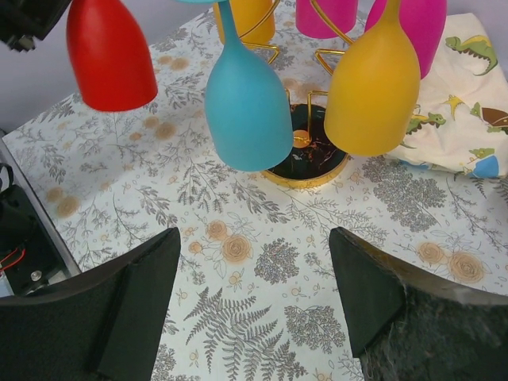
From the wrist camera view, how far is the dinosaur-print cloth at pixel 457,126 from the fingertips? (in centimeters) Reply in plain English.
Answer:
41 cm, roughly.
